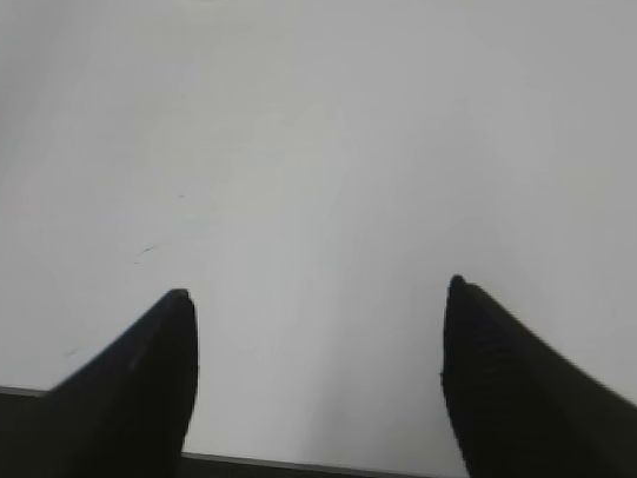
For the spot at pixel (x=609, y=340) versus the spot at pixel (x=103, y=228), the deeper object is the spot at pixel (x=103, y=228).
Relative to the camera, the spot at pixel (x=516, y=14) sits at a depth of 49 cm.
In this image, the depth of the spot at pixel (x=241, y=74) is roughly 46 cm.
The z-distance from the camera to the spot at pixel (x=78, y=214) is 40 cm.
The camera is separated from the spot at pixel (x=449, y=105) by 44 cm.
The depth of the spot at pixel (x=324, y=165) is 41 cm.
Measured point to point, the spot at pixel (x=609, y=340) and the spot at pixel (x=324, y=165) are 21 cm apart.
